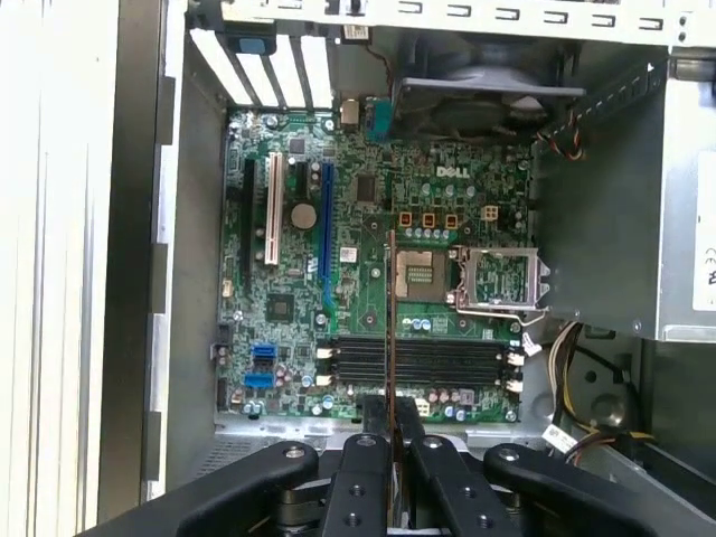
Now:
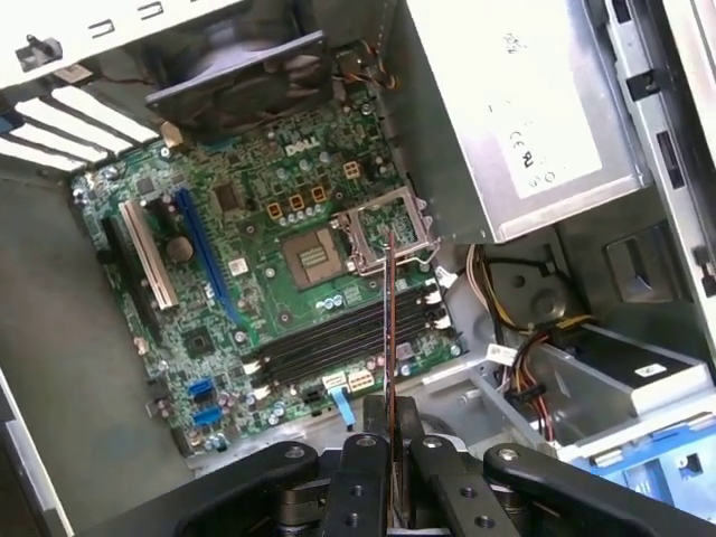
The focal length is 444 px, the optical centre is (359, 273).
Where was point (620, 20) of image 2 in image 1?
out of view
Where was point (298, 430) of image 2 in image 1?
[330, 428]
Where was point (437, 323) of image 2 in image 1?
[510, 385]
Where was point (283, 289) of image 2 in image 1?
[380, 293]
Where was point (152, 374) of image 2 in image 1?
[224, 319]
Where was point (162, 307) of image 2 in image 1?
[267, 261]
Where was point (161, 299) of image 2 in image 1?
[269, 254]
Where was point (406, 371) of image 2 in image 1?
[460, 417]
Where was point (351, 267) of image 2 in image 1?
[450, 300]
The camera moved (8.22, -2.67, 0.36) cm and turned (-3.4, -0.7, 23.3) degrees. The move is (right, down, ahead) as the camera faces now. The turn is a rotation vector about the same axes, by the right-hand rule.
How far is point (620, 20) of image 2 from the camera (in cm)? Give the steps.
In image 1: out of view, so can't triangulate
Depth ≈ 19.6 cm
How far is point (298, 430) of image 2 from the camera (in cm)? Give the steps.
In image 1: (330, 428)
Lens distortion: small
Corrected for the turn = (330, 428) rotated by (3.4, 0.7, -23.3) degrees = (393, 397)
Disparity in x = 393 − 298 = 95 px
Pixels from centre = 393 − 359 = 34 px
Depth = (focal length × move right − pixels from centre × move ahead) / disparity = (444 × 8.22 − 34 × 0.36) / 95 = (3649.68 − 12.24) / 95 = 3637.44 / 95 = 38.3 cm
